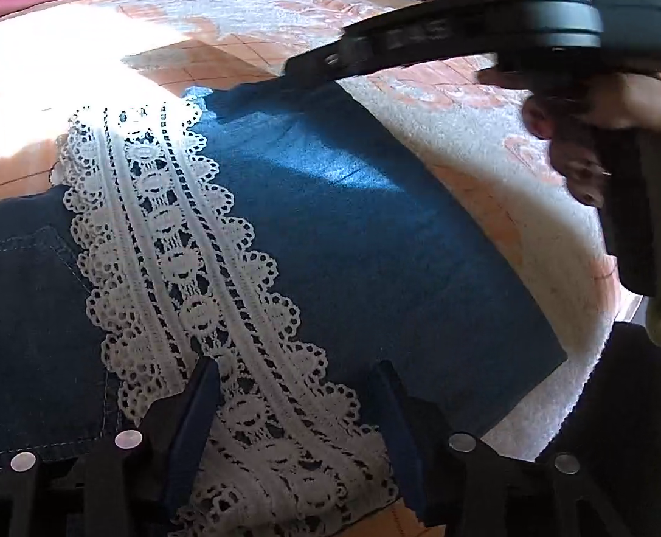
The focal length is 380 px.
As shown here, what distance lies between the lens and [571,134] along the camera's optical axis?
0.397 ft

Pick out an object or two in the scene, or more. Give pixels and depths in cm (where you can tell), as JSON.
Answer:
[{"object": "pants", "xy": [359, 218], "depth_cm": 17.1}, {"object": "white lace strip", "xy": [202, 315]}]

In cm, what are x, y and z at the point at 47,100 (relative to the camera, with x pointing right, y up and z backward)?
(-21.5, 13.4, -20.6)

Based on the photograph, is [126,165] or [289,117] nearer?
[126,165]

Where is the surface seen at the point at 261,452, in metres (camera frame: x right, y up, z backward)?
(-0.019, -0.052, -0.096)

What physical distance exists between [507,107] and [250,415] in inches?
15.70

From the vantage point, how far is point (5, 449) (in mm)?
73

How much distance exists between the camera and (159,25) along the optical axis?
1.065 ft

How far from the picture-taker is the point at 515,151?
11.29 inches

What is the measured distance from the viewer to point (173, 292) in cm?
12.4

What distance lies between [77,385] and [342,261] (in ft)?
0.367

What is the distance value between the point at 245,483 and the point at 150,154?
0.141 m

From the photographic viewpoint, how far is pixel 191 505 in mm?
74

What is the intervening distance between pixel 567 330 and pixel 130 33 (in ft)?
1.544

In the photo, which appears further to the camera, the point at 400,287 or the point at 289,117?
the point at 289,117

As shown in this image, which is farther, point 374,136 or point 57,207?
point 374,136

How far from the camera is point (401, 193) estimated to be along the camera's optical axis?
189 millimetres

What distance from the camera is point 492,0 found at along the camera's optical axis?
8.0 centimetres
